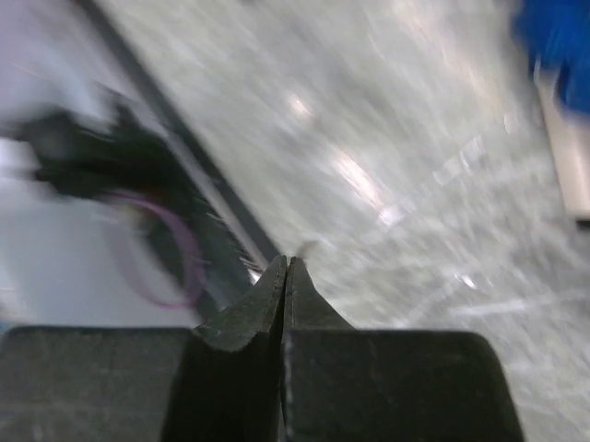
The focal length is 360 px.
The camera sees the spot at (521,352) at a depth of 29.7 centimeters.
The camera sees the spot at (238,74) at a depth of 39.4 centimeters.
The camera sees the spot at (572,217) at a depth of 26.7 centimeters.
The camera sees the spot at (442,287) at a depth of 32.1 centimeters.
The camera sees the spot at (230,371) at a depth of 4.7 centimeters.
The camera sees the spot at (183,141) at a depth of 44.5 centimeters.
